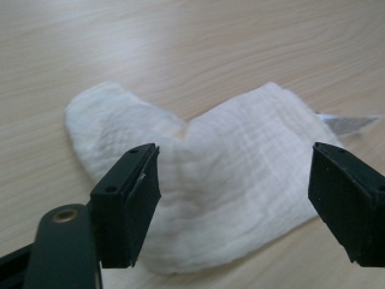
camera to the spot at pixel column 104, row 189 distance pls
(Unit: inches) About 2.8in.
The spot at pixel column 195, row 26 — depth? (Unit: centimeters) About 31.6cm.
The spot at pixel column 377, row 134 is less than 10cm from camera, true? Nope.
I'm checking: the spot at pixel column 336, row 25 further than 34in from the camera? Nope.
